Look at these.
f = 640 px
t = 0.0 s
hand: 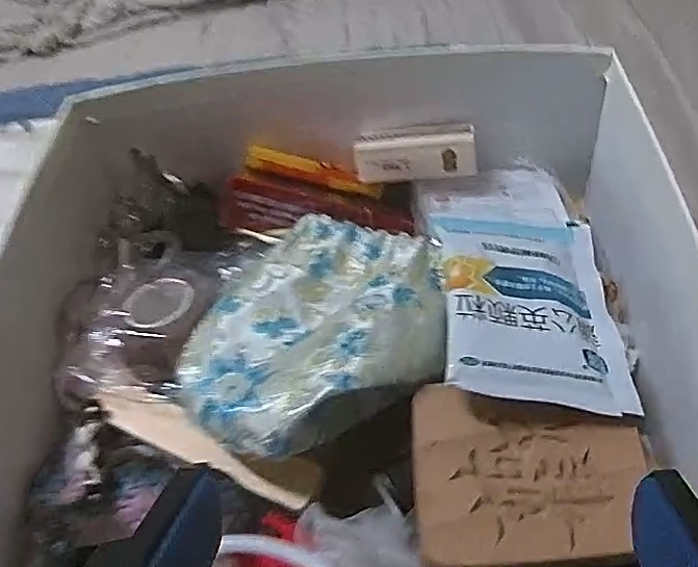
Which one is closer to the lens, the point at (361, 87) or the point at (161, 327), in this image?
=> the point at (161, 327)
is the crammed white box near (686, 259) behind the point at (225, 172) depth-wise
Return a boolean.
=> false
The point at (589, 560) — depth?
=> 6.5 inches
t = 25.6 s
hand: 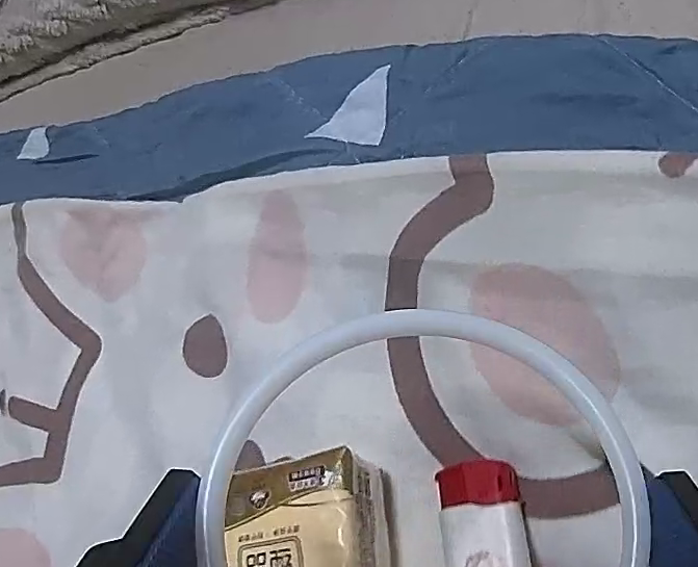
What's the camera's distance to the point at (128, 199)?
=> 12.2 inches
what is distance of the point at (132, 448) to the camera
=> 9.6 inches
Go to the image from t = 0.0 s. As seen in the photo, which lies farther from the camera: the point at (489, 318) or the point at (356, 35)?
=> the point at (356, 35)
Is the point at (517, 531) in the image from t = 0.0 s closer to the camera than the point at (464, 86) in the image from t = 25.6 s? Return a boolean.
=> true
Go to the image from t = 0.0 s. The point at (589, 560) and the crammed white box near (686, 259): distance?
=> 4.2 inches
